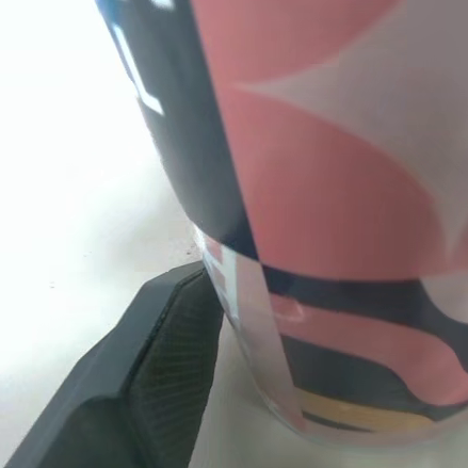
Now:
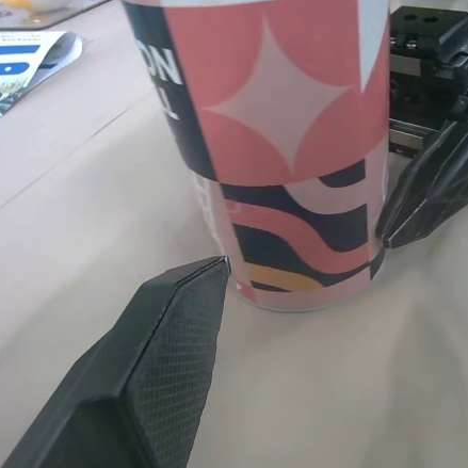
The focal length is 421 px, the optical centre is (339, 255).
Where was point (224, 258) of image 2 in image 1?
moved
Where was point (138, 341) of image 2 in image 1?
on the gripper
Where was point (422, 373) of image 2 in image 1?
out of view
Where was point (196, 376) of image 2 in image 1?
on the gripper
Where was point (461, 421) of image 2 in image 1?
out of view
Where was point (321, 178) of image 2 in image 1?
moved
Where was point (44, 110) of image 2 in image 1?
out of view
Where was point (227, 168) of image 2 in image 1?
moved
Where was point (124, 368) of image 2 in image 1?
on the gripper
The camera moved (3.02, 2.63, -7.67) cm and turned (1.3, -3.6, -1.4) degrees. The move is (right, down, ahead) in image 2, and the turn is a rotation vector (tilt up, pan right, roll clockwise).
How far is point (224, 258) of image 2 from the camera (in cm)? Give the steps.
Same point in image 1: it moved, so can't triangulate
Depth by eye ~ 9.9 cm
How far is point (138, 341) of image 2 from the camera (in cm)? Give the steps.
Same point in image 1: it moves with the camera, so can't triangulate
Depth by eye ~ 6.2 cm
